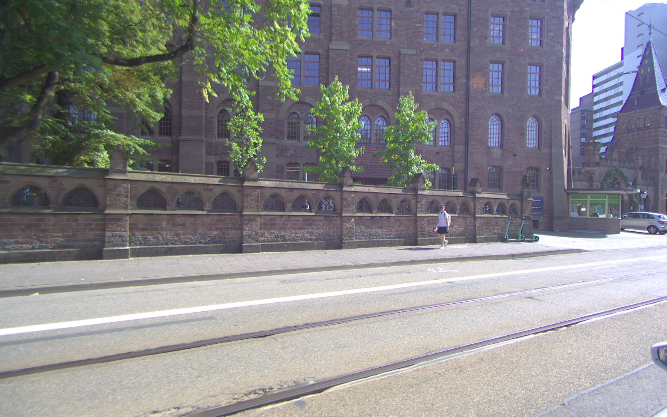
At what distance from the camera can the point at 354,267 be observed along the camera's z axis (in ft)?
29.2

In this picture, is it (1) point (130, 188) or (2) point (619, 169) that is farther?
(2) point (619, 169)

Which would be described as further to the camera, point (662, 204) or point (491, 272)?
point (662, 204)

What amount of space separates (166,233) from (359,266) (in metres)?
5.44

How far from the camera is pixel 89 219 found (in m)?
8.64

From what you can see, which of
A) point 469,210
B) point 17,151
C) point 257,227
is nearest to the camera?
point 257,227

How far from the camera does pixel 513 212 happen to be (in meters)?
17.3

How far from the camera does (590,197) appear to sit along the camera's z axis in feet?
83.4

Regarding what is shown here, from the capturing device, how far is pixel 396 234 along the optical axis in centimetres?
1352

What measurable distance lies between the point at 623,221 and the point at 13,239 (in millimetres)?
37899

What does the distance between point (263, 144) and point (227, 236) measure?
48.6 ft

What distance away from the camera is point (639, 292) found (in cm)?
641

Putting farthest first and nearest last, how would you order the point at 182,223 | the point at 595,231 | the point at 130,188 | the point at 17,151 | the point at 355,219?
the point at 595,231 > the point at 17,151 > the point at 355,219 > the point at 182,223 > the point at 130,188

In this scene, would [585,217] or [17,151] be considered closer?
[17,151]

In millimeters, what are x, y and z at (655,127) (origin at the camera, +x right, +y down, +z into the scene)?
(32677, -8206, 34985)

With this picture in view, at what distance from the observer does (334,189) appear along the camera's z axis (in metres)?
12.1

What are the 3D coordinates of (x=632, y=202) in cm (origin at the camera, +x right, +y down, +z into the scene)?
(2923, -80, 3368)

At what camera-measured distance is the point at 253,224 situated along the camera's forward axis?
1060 centimetres

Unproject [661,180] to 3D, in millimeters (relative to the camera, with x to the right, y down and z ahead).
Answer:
(34038, -3052, 35724)

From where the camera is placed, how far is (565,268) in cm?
911

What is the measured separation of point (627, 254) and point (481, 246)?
509cm

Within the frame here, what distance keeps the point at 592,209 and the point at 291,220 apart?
31.9m

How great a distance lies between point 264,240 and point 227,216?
1349mm
